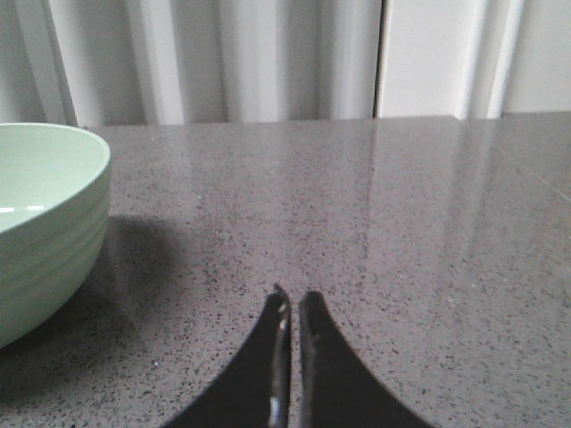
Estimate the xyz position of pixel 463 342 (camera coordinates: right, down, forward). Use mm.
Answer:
(102, 81, 259)

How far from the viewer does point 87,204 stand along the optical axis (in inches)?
9.05

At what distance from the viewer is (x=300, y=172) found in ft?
1.593

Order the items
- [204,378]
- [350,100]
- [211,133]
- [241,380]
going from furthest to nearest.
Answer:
[350,100]
[211,133]
[204,378]
[241,380]

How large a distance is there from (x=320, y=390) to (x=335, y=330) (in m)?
0.021

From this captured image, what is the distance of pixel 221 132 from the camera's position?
0.616 m

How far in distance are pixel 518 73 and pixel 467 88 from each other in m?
0.082

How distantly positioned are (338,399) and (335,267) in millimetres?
260

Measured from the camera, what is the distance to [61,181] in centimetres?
32.2

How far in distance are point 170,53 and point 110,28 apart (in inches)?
3.52

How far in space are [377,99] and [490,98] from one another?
0.166 m

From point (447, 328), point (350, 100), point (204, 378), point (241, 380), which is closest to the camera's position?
point (241, 380)

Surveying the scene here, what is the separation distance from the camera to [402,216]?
394 millimetres

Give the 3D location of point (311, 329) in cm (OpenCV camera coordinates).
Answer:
(0.5, 2.6, 9.1)

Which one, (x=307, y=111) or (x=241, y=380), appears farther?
(x=307, y=111)

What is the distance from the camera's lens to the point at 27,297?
214 mm

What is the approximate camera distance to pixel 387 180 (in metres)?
0.463

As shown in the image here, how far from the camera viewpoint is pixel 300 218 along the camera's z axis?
393 millimetres

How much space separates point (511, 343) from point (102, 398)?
230 millimetres

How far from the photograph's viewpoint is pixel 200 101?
2.175 feet

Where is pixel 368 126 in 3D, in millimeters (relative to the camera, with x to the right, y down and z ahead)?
(113, -113, 626)

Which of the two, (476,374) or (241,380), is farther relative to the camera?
(476,374)

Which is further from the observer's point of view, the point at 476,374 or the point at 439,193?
the point at 439,193
